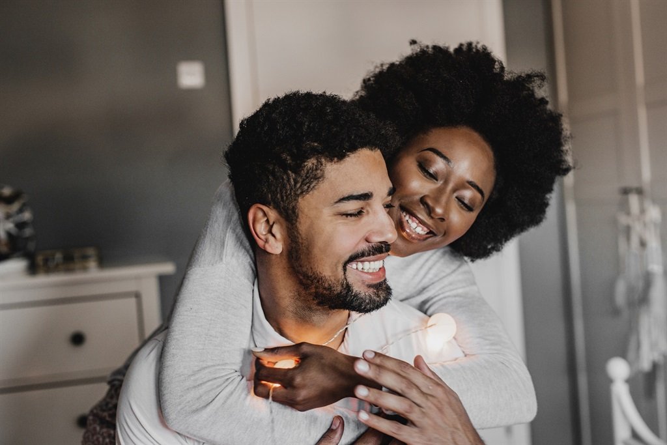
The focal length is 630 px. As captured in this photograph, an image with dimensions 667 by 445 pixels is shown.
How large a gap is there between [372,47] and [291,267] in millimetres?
1964

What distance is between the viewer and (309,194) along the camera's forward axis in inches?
47.4

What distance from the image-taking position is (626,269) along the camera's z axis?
2654mm

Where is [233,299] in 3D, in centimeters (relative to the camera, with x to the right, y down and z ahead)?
(-20, 15, 126)

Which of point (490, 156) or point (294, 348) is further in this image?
point (490, 156)

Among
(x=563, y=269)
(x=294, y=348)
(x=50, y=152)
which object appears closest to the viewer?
(x=294, y=348)

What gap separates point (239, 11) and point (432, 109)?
153 centimetres

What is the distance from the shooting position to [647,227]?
245cm

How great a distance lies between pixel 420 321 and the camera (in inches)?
55.9

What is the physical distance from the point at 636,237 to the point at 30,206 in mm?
2516

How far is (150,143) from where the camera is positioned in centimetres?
277

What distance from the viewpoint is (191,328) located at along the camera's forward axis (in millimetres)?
1192

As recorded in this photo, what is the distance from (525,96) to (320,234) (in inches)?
31.2

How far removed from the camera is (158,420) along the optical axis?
125 cm

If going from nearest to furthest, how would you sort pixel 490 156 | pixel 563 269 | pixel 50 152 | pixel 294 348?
pixel 294 348
pixel 490 156
pixel 50 152
pixel 563 269

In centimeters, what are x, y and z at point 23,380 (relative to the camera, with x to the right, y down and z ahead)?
(-111, 57, 225)

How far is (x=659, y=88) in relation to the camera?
93.8 inches

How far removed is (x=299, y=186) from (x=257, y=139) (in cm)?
13

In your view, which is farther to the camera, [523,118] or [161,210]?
[161,210]

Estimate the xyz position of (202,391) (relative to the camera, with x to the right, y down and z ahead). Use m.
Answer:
(-0.24, 0.31, 1.14)

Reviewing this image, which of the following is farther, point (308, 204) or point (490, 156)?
point (490, 156)

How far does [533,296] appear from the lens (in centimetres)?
317

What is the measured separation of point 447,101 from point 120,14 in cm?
176
